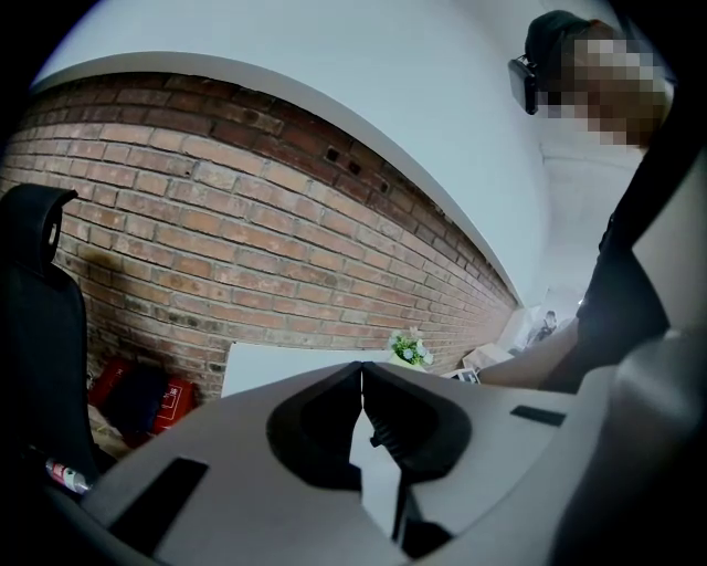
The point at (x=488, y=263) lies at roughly 103.1 centimetres from the camera.
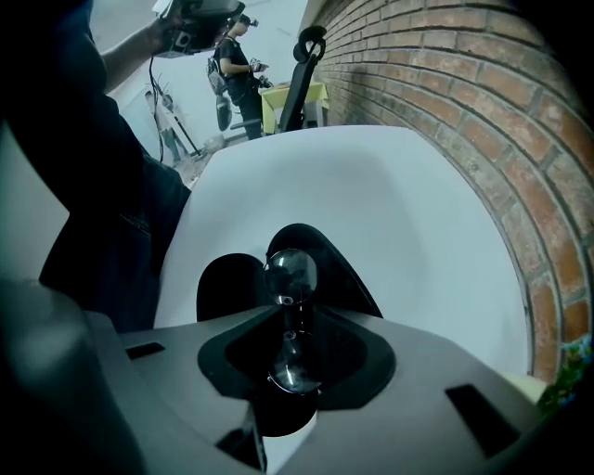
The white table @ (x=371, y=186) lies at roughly 19.6 centimetres from the camera.
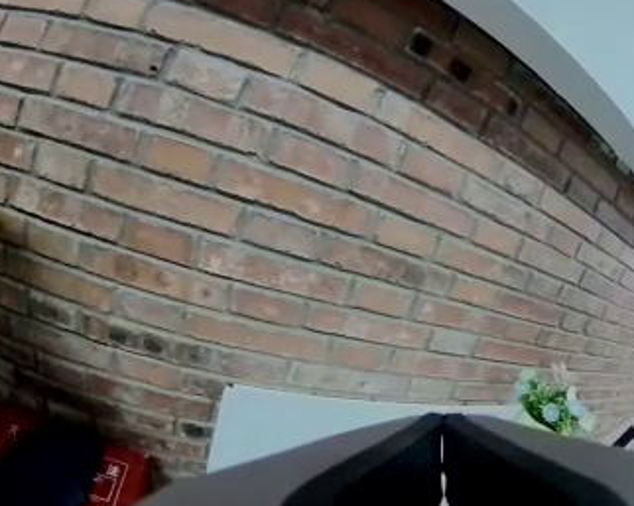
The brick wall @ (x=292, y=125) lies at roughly 43.0 centimetres from the camera.
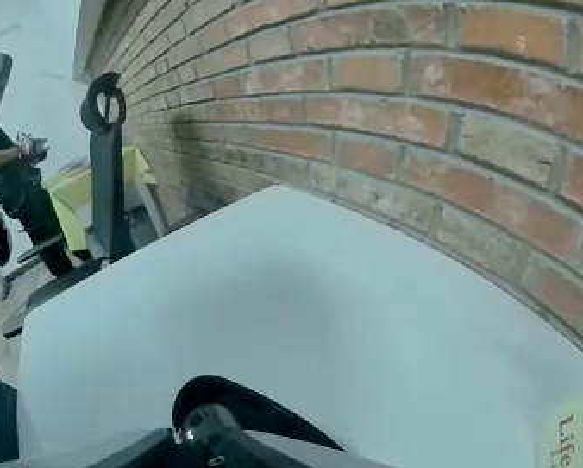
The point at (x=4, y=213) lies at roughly 94.3 centimetres from the camera.
